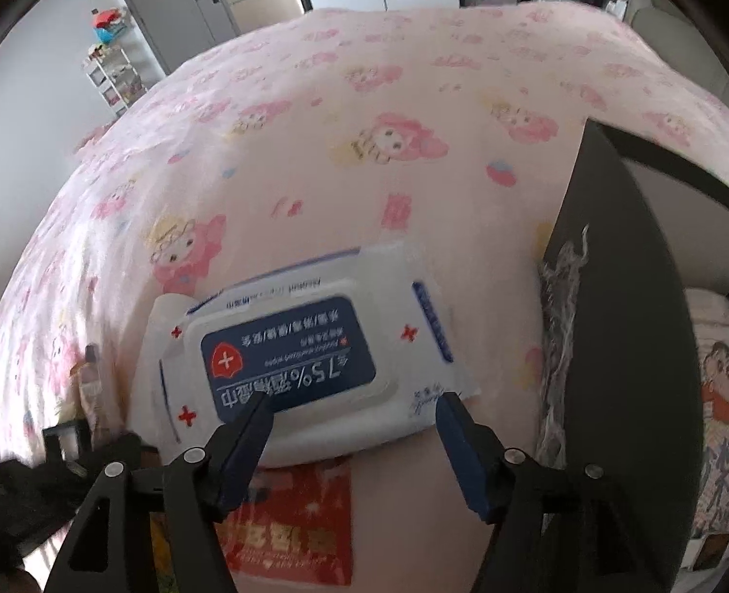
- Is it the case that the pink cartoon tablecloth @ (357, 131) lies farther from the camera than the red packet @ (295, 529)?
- Yes.
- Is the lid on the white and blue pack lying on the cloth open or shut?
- Shut
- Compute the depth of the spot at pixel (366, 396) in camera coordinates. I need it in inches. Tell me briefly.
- 5 inches or so.
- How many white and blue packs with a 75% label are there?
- One
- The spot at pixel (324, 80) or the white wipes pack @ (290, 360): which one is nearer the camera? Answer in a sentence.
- The white wipes pack @ (290, 360) is nearer.
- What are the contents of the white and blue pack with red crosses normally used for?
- Cleaning and disinfecting
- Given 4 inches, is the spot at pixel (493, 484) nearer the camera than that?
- Yes.
